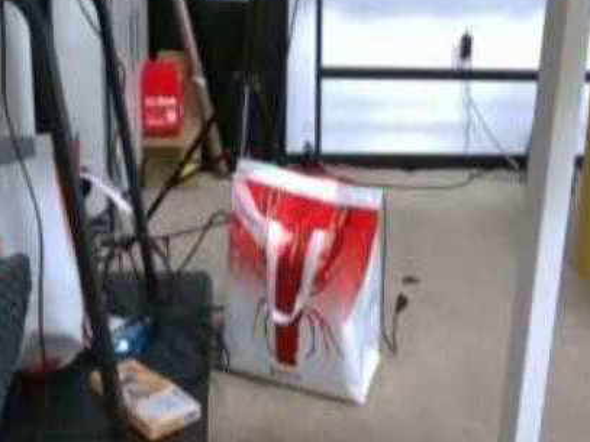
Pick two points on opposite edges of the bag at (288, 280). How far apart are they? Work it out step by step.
True size ≈ 29.5 cm
Edge pixels: (228, 277), (382, 285)
Apparent size = √((382 - 228)² + (285 - 277)²) = 154 px
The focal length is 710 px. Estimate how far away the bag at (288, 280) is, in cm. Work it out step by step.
Depth = focal length × true size / apparent size = 710 × 29.5 / 154 = 136.0 cm
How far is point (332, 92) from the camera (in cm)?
288.9
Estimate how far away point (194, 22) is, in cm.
276.0
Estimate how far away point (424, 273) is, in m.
1.95
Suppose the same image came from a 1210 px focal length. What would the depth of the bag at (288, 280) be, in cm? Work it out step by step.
Depth = focal length × true size / apparent size = 1210 × 29.5 / 154 = 231.8 cm
